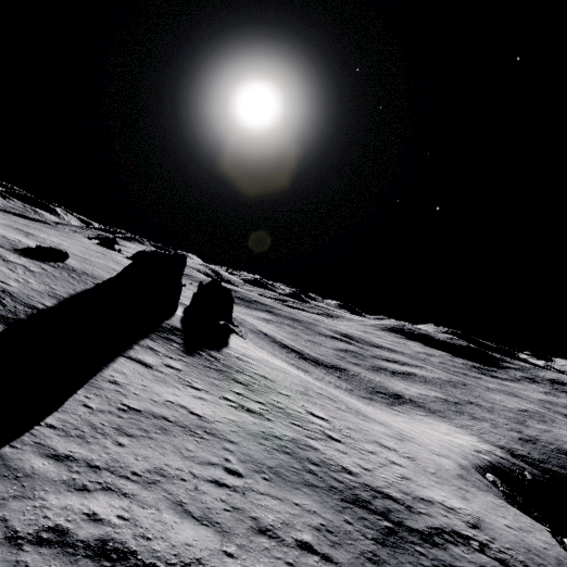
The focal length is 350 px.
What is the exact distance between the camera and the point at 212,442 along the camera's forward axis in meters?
13.9

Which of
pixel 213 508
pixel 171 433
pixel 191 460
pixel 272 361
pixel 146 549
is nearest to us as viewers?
pixel 146 549

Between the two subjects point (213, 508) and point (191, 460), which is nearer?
point (213, 508)

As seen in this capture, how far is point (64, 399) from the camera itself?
12.6 m

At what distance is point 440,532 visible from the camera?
14489 mm

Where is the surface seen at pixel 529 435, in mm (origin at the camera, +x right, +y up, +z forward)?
(51132, -32024, 77284)

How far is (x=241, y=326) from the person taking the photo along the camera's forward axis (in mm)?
67857

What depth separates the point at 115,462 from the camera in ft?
34.4

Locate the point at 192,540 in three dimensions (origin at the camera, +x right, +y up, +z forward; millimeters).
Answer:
(-2360, -6608, 8830)

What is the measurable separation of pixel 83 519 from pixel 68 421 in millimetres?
4323

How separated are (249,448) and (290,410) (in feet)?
23.5

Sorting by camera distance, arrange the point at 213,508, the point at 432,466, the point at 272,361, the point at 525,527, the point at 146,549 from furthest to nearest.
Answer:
the point at 272,361, the point at 432,466, the point at 525,527, the point at 213,508, the point at 146,549

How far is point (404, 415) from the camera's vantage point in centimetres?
6321

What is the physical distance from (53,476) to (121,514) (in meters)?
2.13

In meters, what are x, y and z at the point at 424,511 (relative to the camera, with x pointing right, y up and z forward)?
(6.03, -9.96, 15.74)

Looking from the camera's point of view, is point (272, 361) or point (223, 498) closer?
point (223, 498)

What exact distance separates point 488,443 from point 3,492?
71635 millimetres

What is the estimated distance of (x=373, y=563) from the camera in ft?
35.9

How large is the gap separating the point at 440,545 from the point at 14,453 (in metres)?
14.8

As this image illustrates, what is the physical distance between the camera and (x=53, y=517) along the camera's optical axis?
25.6 ft

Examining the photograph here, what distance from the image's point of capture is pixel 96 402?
43.6 feet

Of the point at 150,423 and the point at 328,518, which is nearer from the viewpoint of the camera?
the point at 328,518

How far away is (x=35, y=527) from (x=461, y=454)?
4298cm
